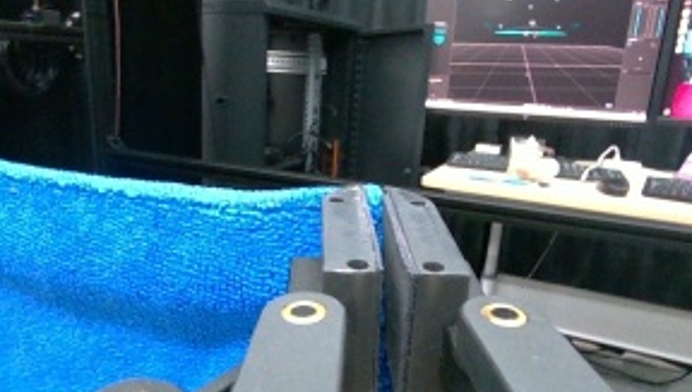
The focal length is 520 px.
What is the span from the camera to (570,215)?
3.106ft

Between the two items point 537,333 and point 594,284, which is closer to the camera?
point 537,333

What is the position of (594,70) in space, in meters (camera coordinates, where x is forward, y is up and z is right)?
(1.362, 0.319, 0.636)

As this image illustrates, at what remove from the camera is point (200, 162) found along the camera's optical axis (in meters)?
1.285

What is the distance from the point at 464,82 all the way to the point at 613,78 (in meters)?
0.369

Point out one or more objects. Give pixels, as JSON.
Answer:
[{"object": "cloth", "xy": [39, 297]}]

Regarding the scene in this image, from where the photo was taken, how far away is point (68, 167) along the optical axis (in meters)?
1.430

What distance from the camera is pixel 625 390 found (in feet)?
5.385

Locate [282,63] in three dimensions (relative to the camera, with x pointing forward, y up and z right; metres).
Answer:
(2.003, 0.503, -0.244)

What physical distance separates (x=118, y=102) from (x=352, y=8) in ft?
3.339

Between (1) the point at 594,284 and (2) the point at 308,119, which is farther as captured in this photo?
(2) the point at 308,119

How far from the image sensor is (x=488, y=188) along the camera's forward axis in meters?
1.118

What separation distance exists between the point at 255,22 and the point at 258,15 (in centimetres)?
2.1

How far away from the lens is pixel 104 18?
135.2cm

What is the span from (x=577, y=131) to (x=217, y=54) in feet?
3.594

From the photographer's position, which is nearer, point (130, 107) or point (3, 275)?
point (3, 275)

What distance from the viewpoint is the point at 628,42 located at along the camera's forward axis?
4.356 feet

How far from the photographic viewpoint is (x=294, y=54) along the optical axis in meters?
1.992
